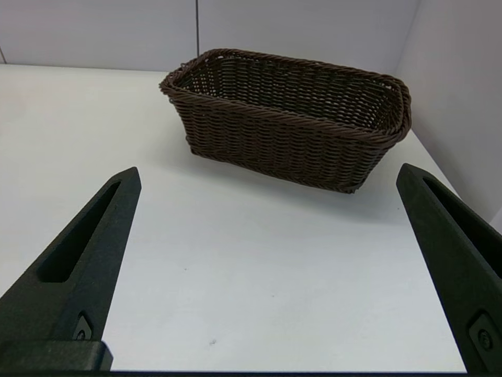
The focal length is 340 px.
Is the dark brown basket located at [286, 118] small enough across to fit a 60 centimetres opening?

Yes

